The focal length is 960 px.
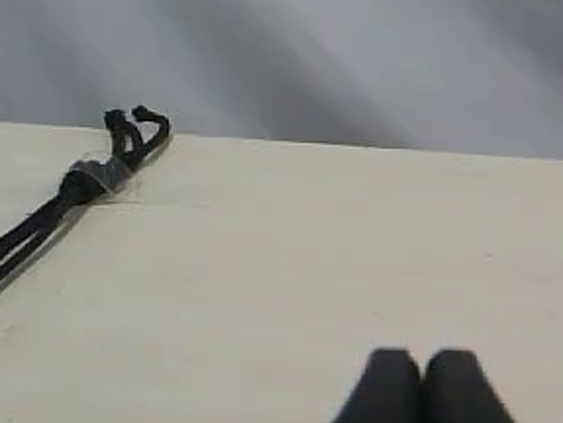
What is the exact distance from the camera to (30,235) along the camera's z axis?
615mm

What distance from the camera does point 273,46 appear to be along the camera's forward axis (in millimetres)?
1024

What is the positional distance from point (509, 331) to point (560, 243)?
0.106 m

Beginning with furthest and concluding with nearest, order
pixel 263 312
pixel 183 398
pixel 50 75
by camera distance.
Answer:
pixel 50 75, pixel 263 312, pixel 183 398

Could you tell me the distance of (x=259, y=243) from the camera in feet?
1.972

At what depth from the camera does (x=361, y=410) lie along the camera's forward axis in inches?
3.89

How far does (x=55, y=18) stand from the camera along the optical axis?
3.581ft

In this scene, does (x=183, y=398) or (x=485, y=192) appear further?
(x=485, y=192)

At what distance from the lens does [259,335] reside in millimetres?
511

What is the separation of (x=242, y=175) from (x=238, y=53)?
375 millimetres

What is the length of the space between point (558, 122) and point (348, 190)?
40.0cm

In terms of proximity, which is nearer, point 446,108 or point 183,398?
point 183,398

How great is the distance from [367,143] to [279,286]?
20.34 inches

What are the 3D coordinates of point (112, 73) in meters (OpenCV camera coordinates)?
(-0.185, -0.154, 1.101)

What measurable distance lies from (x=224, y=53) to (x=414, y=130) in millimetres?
220

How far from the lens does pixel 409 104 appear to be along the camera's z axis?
1013 millimetres

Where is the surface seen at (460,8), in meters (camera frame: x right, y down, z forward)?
(0.177, -0.202, 0.942)

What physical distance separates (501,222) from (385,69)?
422mm

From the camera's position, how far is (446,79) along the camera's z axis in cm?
98.8

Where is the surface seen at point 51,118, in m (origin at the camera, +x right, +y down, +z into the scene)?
(-0.262, -0.108, 1.156)

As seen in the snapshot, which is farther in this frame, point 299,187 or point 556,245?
point 299,187

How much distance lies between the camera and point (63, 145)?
759mm

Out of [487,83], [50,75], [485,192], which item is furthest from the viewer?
[50,75]
